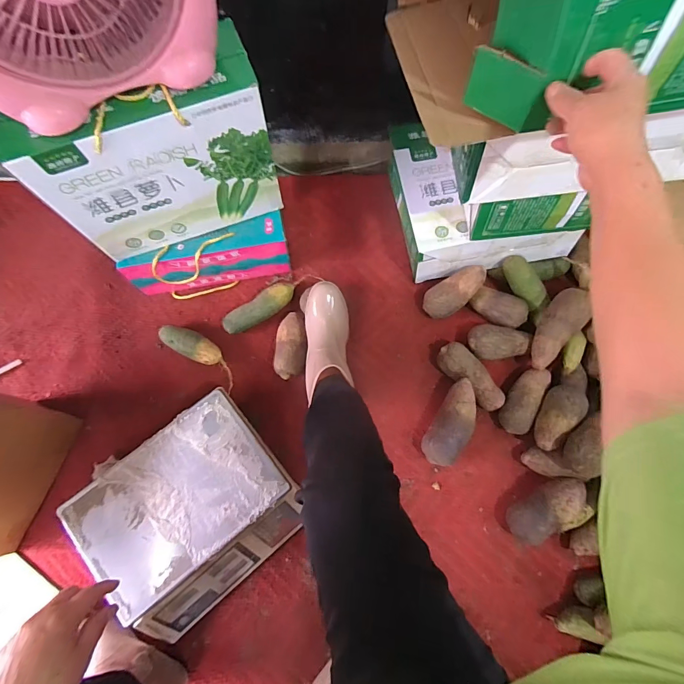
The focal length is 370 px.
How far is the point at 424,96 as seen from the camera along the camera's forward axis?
1.559 ft

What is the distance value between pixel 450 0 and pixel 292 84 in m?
0.34

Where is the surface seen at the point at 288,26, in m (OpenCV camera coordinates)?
(-0.098, -0.576, 0.682)

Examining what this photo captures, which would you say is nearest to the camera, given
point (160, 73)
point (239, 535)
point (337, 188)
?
point (160, 73)

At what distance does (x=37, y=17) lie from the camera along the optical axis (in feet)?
1.31

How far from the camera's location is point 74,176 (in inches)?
21.44

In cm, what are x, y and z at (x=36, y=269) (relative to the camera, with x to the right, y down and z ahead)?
(-73.8, -17.6, 90.0)

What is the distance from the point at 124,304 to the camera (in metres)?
0.88

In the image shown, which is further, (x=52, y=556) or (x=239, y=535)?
(x=52, y=556)

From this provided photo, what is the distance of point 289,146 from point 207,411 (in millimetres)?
681

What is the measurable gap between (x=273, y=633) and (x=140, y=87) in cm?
92.2

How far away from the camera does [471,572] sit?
73.0cm

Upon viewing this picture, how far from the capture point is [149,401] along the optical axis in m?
0.80

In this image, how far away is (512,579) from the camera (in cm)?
71.6

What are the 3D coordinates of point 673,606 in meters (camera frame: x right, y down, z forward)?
(0.158, 0.126, 0.178)

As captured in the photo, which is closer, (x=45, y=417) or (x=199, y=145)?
(x=199, y=145)

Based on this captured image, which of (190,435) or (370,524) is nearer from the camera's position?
(370,524)

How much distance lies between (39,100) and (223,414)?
523mm

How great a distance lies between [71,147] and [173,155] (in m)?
0.13

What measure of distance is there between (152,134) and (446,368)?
65.0cm

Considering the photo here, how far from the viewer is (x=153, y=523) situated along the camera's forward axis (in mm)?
647

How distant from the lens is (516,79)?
0.37 meters

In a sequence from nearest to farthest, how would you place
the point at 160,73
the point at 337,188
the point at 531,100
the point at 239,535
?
1. the point at 531,100
2. the point at 160,73
3. the point at 239,535
4. the point at 337,188
